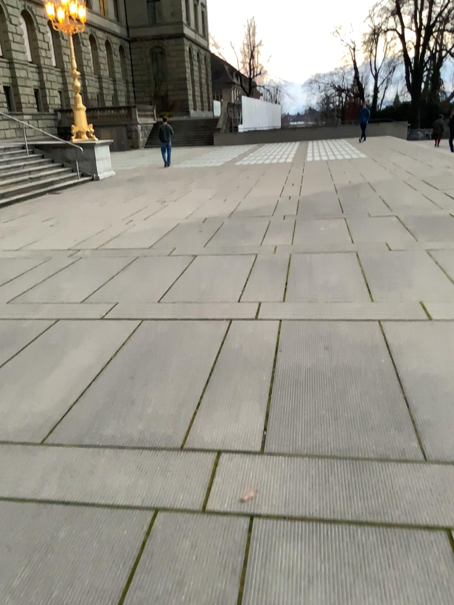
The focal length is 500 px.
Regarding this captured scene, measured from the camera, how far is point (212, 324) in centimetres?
395

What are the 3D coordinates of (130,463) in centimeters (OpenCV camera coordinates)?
(-45, 79, 237)

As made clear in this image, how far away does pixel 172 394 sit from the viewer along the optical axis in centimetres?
294

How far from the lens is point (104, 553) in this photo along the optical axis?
6.11ft

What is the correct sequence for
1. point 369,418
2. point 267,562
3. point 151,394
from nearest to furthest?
point 267,562 → point 369,418 → point 151,394

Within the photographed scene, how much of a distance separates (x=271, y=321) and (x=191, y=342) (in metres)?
0.68

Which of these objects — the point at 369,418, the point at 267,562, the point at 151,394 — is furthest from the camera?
the point at 151,394

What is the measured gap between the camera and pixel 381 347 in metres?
3.39

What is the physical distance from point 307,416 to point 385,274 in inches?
98.1

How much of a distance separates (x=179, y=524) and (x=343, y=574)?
2.11ft

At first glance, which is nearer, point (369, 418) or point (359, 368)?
point (369, 418)

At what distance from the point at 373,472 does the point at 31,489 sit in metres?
1.52

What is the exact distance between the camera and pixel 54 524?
202 centimetres

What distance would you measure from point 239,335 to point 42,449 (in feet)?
5.35

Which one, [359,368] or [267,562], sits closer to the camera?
[267,562]

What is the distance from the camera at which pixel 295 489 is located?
2135 millimetres

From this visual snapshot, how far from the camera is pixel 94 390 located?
120 inches

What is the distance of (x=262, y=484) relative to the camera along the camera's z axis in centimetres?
217

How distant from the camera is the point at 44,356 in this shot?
356 centimetres

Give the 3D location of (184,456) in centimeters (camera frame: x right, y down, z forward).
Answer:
(-20, 77, 239)

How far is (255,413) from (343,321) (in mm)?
1417

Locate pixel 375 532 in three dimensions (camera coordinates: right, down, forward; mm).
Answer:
(569, 895, 1902)

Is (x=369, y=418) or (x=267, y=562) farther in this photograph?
(x=369, y=418)
